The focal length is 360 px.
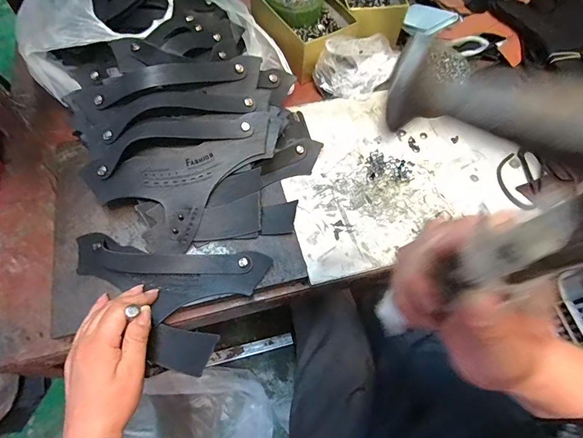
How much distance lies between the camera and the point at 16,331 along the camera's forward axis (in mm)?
421

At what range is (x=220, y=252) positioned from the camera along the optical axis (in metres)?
0.447

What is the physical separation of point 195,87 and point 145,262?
22.8cm

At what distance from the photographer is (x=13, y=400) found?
0.782m

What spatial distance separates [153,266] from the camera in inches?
16.77

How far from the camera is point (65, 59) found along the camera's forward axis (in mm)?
530

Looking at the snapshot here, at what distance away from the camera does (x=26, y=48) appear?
0.460 m

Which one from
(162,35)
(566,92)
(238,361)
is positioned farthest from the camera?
(238,361)

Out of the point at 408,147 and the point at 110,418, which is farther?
the point at 408,147

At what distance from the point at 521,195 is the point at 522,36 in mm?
311

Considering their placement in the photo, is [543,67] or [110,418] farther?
[543,67]

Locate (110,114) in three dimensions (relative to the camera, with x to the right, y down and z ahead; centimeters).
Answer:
(-22.1, -12.7, 43.3)

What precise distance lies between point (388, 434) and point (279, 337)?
43.7 cm

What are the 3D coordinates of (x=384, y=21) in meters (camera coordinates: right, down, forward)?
(0.161, -0.345, 0.619)

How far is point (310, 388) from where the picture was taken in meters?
0.495

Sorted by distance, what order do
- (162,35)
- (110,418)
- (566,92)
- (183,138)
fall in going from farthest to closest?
(566,92), (162,35), (183,138), (110,418)

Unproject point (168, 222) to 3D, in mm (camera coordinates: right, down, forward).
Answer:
(-151, 4, 437)

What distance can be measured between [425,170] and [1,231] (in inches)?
23.49

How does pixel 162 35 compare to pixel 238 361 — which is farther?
pixel 238 361

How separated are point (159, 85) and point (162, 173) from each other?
11.0 cm

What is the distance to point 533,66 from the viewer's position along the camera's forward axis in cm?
60.5

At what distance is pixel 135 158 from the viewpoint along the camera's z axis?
431mm

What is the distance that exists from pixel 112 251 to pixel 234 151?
189 millimetres
